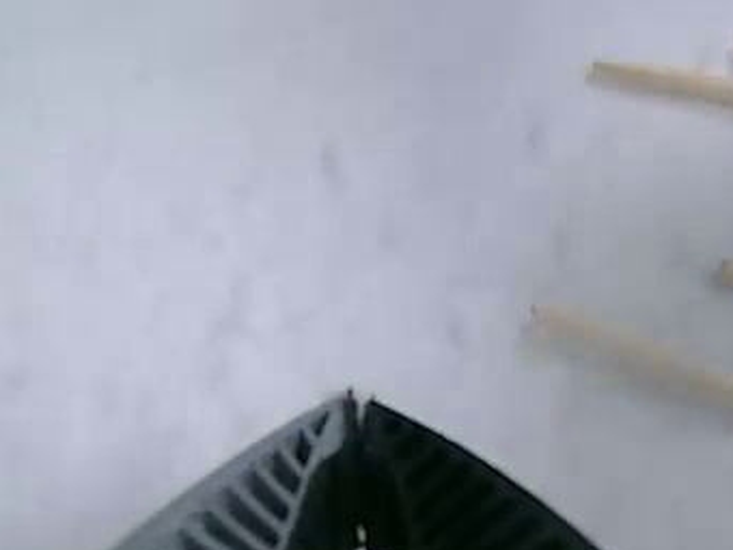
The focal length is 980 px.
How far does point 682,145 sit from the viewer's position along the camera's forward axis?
0.214 meters

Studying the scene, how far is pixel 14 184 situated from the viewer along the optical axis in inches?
9.30

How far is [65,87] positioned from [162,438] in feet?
0.326

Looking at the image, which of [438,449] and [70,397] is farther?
[70,397]

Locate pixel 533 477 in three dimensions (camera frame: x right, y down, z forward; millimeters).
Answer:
(32, 38, 188)

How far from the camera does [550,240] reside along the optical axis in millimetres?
209

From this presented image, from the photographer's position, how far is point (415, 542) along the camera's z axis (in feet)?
0.369

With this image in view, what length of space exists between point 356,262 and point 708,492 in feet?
0.275

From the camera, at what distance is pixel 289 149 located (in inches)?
9.00

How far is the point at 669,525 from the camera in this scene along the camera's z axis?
181mm

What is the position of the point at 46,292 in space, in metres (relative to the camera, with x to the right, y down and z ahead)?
(-0.071, 0.004, 0.221)

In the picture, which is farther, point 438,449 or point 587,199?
point 587,199

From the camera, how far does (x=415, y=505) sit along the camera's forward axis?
0.117 m

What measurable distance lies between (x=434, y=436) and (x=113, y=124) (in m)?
0.144

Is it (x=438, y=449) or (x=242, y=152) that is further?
(x=242, y=152)

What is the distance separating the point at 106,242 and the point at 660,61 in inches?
5.30

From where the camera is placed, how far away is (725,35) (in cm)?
22.6

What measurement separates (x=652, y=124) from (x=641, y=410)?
67 mm

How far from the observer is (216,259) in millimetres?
218

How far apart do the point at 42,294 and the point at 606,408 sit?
0.409 ft

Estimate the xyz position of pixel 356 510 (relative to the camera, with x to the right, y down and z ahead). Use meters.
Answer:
(-0.001, 0.031, 0.130)
